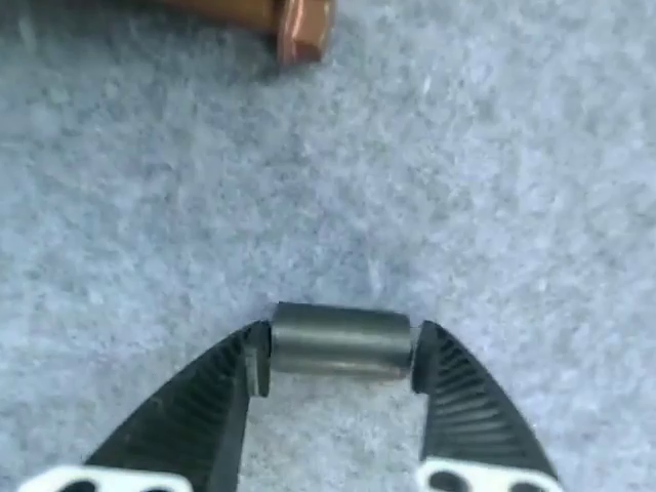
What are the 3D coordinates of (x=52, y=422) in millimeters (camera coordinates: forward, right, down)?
(139, -85, 53)

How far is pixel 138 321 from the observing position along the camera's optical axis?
13.0 cm

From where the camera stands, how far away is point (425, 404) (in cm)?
13.8

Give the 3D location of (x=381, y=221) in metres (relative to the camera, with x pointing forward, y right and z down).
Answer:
(0.122, 0.012, -0.006)

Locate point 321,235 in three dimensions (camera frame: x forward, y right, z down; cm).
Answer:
(12.3, -0.4, -0.3)

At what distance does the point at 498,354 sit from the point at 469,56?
0.264ft

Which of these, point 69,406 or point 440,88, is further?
point 69,406

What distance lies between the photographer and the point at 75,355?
5.23 inches

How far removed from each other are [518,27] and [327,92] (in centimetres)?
4.7

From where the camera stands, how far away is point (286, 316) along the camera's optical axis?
115 millimetres

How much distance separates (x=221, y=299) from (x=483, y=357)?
0.076 meters

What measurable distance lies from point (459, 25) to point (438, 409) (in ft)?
0.282

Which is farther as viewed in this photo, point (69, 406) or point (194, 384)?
point (69, 406)

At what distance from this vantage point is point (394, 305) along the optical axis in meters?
0.129

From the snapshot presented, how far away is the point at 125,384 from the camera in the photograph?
136 millimetres

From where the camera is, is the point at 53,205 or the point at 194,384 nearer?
the point at 194,384

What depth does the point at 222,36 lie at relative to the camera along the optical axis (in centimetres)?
11.0

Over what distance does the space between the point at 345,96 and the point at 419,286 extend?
0.054m

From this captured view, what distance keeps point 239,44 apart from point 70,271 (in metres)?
0.075

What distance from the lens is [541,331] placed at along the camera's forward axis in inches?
5.15

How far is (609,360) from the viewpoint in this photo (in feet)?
0.438
